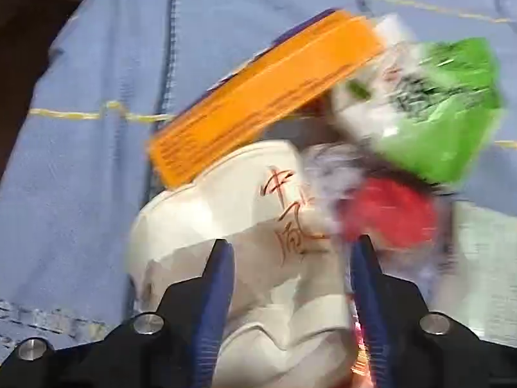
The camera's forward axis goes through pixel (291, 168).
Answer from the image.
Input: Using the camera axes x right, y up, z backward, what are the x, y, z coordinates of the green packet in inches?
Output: (2.4, 0.8, -6.7)
